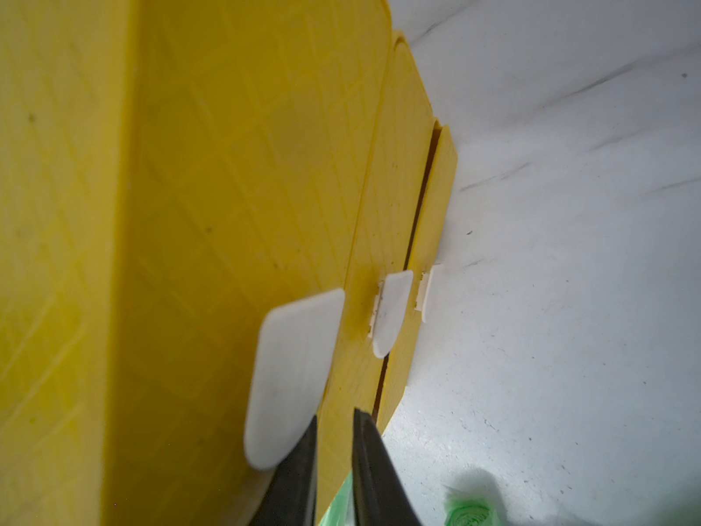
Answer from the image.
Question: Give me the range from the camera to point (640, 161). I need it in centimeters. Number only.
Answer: 18.6

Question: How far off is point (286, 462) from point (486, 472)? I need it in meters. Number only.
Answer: 0.220

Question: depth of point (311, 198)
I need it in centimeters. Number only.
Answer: 7.0

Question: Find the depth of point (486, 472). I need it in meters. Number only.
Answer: 0.227

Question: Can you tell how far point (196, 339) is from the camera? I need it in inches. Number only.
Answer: 2.0

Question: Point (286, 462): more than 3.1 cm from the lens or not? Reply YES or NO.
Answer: YES.

